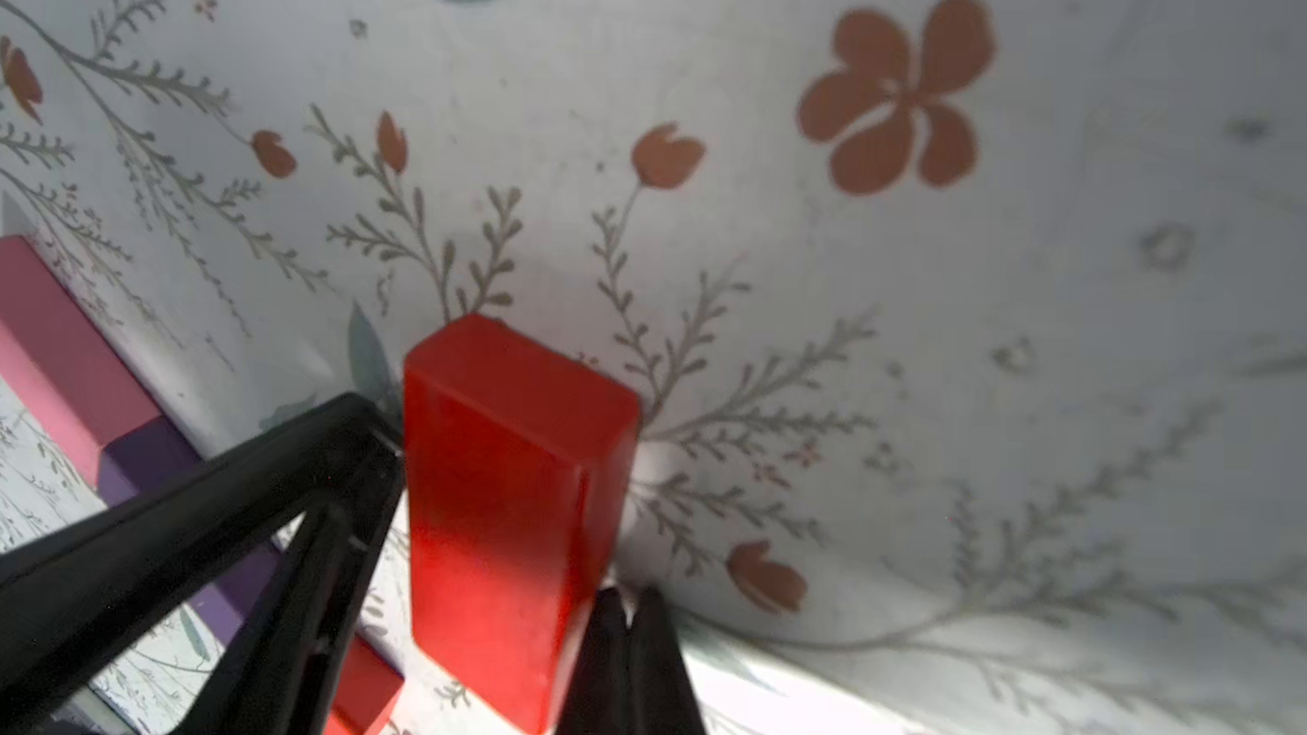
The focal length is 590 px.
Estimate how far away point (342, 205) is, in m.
0.093
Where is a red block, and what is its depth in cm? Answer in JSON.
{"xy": [519, 424], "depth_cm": 7.4}
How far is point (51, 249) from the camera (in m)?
0.152
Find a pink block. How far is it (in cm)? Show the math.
Position in the image: (17, 311)
Edges: (6, 382), (87, 318)
Size in pixels = sqrt((87 - 6)^2 + (382 - 318)^2) = 103 px
Real size ≈ 2.8 cm
Depth = focal length * real size / size in pixels = 590 * 2.8 / 103 = 16.0 cm
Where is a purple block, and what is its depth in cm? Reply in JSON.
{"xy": [151, 457], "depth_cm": 14.9}
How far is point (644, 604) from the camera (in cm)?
8.8
